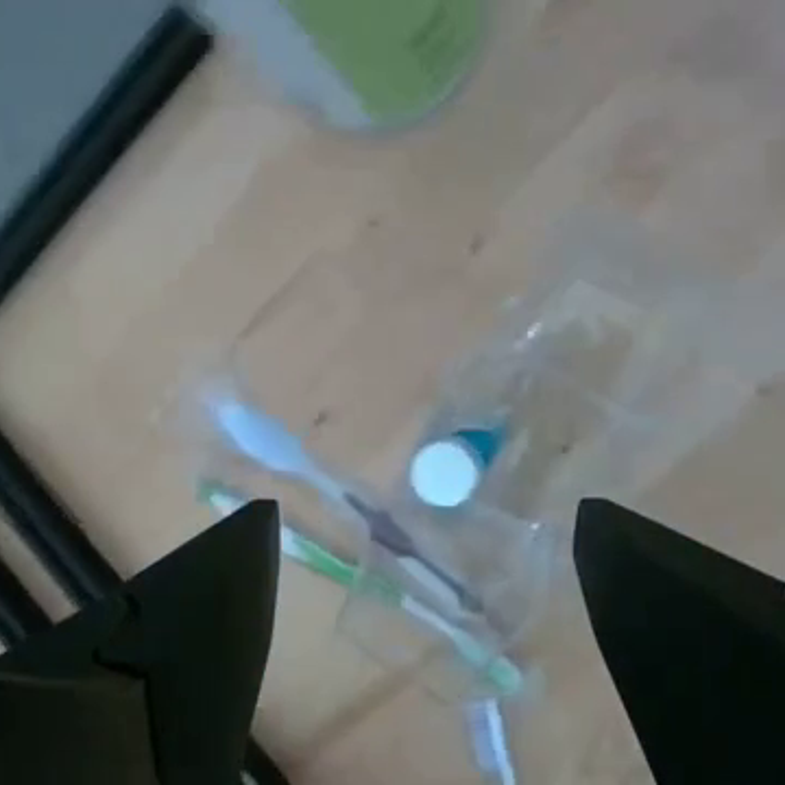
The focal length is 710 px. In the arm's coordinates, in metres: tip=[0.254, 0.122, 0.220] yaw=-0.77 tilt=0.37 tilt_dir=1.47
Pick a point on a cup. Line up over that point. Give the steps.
Cup: at (504, 456)
Where the gripper would land: (496, 410)
Error right in the image: about 0.005 m
Error up in the image: about -0.022 m
Image right, in the arm's axes = (cos(yaw), sin(yaw)) = (cos(-0.77), sin(-0.77)) = (0.718, -0.696)
Image up, in the arm's axes = (-sin(yaw), cos(yaw)) = (0.696, 0.718)
Move = error right * image right + error up * image up = 0.005 * (0.718, -0.696) + (-0.022) * (0.696, 0.718) = (-0.012, -0.019) m
New position = tip + move = (0.254, 0.122) + (-0.012, -0.019) = (0.242, 0.103) m
Length of the move = sqrt((-0.012)^2 + (-0.019)^2) = 0.022 m
Lined up already (within 0.02 m)? 0.022 >= 0.02, so no
